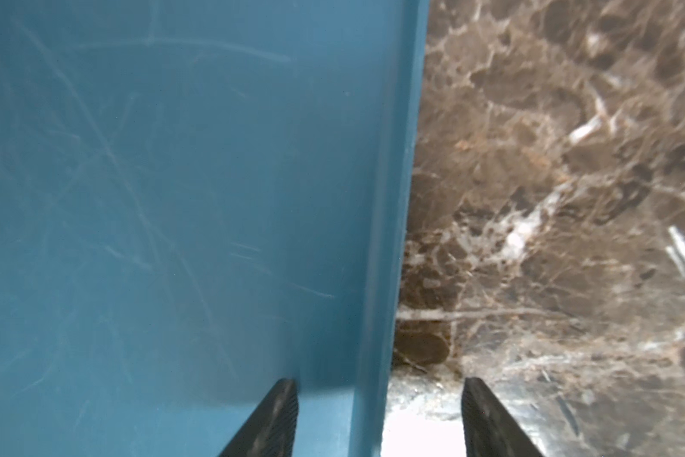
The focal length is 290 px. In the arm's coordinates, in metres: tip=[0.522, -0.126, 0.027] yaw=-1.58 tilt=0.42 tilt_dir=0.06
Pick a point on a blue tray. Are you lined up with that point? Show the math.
Blue tray: pixel (194, 113)
Going straight down, the gripper lands at: (379, 384)
Gap right in the image ≈ -0.059 m
Gap up in the image ≈ 0.085 m
Image right, in the arm's axes = (cos(yaw), sin(yaw)) = (cos(-1.58), sin(-1.58)) = (-0.009, -1.000)
Image up, in the arm's axes = (-sin(yaw), cos(yaw)) = (1.000, -0.009)
Move = gap right × image right + gap up × image up = -0.059 × (-0.009, -1.000) + 0.085 × (1.000, -0.009) = (0.086, 0.058) m
New position = tip + move = (0.522, -0.126) + (0.086, 0.058) = (0.608, -0.068) m
Length of the move = √(0.086² + 0.058²) = 0.104 m
Lined up (within 0.02 m)? 0.104 ≥ 0.02, so no
